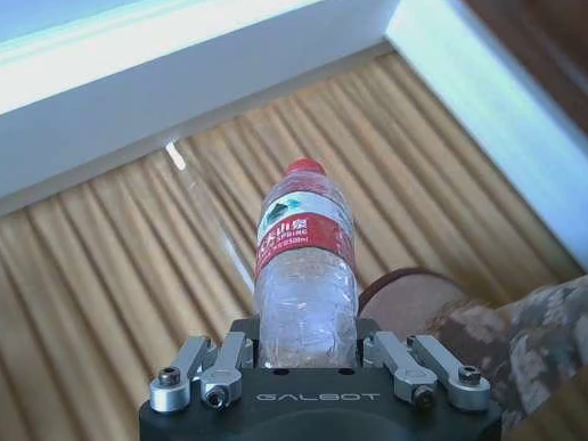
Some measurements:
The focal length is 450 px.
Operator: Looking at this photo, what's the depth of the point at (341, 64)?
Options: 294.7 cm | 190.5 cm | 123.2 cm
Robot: 294.7 cm
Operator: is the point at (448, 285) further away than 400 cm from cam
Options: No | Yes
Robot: No
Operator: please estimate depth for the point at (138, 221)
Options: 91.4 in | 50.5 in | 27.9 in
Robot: 91.4 in
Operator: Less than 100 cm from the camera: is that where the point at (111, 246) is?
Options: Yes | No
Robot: No
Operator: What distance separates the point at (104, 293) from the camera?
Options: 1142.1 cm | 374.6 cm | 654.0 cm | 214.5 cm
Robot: 214.5 cm
